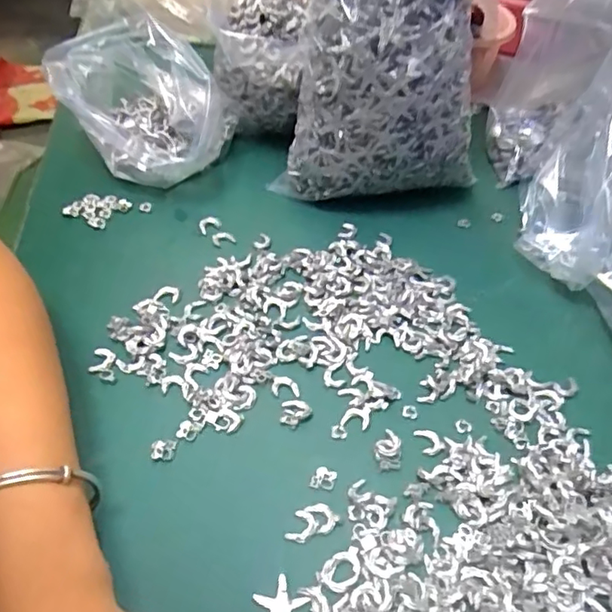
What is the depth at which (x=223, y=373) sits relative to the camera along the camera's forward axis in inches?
15.39

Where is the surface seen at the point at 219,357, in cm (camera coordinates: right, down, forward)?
(-6.0, 3.6, 39.8)

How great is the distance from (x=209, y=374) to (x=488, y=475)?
0.626 feet

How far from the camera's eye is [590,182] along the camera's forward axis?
0.448m

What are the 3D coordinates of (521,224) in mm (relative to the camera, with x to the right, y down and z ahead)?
(194, -74, 515)

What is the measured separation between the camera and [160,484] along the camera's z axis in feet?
1.101

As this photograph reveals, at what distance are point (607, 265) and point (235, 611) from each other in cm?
35.5

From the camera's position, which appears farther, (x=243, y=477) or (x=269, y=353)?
(x=269, y=353)

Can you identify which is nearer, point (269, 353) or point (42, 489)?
point (42, 489)

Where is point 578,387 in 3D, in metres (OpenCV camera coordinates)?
(0.194, 0.058, 0.405)

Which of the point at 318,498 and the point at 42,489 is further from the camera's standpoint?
the point at 318,498

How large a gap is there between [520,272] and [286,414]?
0.790 ft

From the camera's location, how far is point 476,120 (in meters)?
0.682

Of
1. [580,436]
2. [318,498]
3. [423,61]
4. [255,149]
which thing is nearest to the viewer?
[318,498]

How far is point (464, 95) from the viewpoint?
1.531 feet

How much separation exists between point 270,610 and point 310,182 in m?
0.347

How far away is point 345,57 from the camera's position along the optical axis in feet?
1.404

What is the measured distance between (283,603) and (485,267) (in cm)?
31.0

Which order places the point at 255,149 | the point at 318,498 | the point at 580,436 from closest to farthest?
the point at 318,498
the point at 580,436
the point at 255,149

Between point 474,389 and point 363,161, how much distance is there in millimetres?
210

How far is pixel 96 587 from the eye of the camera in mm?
251

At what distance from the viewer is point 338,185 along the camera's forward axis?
1.653 feet

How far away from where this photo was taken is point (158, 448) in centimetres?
34.7
